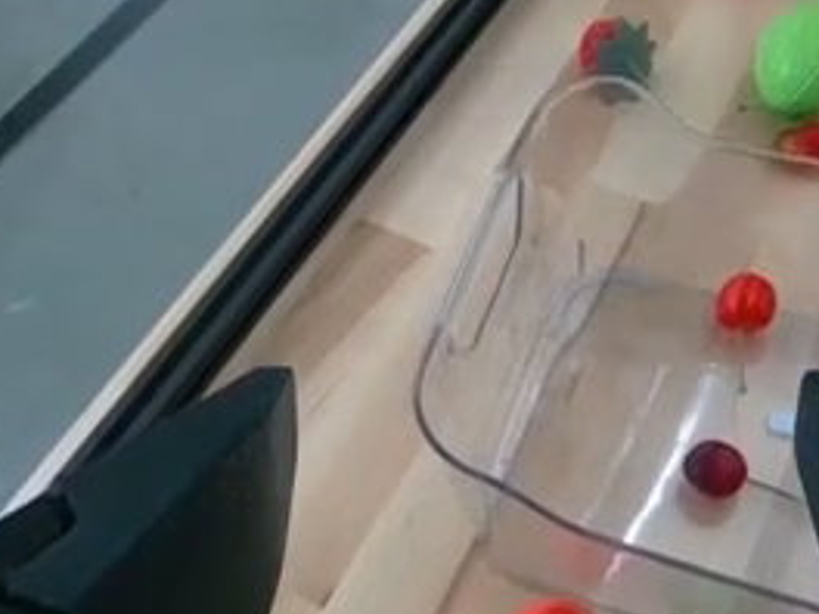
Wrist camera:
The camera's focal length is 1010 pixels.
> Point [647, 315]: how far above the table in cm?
Roughly 0.0 cm
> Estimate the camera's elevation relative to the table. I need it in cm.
Roughly 37.4 cm
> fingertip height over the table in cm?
Roughly 27.4 cm
